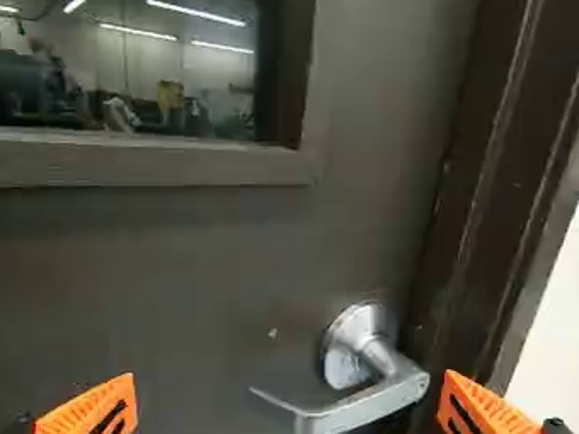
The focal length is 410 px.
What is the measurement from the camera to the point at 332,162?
0.301 m

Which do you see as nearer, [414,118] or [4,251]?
[4,251]

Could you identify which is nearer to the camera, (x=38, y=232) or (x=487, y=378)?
(x=38, y=232)

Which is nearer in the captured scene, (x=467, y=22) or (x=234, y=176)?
(x=234, y=176)

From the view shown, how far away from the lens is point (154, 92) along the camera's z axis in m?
0.242

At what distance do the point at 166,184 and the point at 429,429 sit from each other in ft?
1.152

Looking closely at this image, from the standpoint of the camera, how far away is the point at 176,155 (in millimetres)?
222

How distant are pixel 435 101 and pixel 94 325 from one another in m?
0.299

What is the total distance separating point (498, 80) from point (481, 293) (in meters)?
0.165

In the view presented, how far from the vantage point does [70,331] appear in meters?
0.221

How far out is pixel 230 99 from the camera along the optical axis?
10.58 inches

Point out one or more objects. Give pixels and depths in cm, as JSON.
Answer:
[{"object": "handle", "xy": [365, 404], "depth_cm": 27.0}]

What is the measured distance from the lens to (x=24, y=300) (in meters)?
0.206

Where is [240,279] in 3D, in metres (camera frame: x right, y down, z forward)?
(-0.034, 0.044, 0.278)

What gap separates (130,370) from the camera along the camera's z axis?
0.804 ft

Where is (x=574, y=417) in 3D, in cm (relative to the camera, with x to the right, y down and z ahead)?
(41.8, 29.2, 55.4)

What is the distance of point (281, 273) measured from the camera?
0.970 ft

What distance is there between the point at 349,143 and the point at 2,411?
278 mm
